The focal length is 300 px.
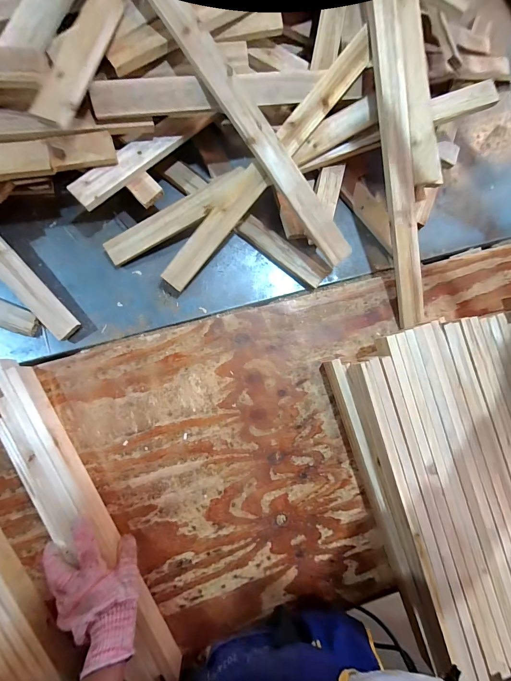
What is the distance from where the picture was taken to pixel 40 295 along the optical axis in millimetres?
465

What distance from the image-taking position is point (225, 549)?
0.476 m

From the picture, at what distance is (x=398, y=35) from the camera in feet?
1.463

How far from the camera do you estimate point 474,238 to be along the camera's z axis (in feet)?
1.933

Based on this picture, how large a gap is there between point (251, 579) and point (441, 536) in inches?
11.51

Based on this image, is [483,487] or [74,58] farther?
[483,487]

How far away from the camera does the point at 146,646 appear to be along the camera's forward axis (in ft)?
1.398

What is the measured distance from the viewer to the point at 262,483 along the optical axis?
492 millimetres

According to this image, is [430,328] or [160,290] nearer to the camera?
[430,328]

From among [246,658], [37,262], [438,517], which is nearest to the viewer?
[246,658]

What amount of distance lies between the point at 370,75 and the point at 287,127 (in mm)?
155

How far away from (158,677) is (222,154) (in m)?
0.816

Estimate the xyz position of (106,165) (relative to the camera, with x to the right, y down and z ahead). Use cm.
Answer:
(-22.4, -26.2, 45.5)

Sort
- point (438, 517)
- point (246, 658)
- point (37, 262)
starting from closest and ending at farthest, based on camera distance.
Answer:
point (246, 658) < point (438, 517) < point (37, 262)

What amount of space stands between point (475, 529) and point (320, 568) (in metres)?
0.238

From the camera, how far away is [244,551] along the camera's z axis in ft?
1.569

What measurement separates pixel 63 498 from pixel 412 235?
26.05 inches

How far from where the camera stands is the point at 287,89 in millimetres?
463

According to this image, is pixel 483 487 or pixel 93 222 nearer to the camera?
pixel 483 487

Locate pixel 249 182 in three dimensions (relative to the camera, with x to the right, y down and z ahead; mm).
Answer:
(-10, -248, 474)

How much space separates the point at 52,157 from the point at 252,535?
2.094 feet

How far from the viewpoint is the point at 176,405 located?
0.489 meters

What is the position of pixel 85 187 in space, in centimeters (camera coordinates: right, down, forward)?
(-25.1, -22.6, 44.8)
